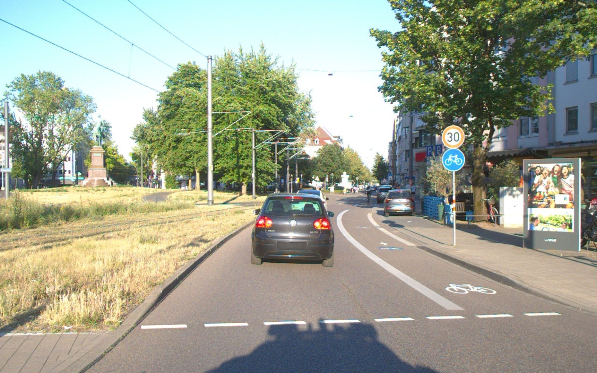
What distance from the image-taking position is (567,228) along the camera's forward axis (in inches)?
581

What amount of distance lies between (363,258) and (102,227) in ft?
41.4

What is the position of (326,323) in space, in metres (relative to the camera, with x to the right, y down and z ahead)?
(0.33, 1.56, 6.71)

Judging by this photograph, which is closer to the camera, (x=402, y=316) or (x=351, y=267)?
(x=402, y=316)

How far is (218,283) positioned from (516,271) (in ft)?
18.2

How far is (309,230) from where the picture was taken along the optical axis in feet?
35.3

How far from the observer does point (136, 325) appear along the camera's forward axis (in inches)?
252

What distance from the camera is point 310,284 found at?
9.58 meters

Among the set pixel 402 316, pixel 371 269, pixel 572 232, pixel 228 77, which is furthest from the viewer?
pixel 228 77

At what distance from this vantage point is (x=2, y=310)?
22.1ft

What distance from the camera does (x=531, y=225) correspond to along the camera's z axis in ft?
50.1

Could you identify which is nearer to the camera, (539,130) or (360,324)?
(360,324)

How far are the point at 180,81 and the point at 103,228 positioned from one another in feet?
174

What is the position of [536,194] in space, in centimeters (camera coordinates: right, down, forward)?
(643, 21, 1517)

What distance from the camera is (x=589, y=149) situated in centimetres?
3187

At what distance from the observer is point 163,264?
10.2 m

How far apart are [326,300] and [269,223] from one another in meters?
3.10

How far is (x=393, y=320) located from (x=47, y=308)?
4268 mm

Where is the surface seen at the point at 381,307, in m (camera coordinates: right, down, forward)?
(1.13, 1.58, 7.65)

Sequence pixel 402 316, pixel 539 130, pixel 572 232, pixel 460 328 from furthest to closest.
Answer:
1. pixel 539 130
2. pixel 572 232
3. pixel 402 316
4. pixel 460 328

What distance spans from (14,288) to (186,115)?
55813 millimetres

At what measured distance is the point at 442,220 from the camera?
25.6m

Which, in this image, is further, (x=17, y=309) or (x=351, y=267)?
(x=351, y=267)
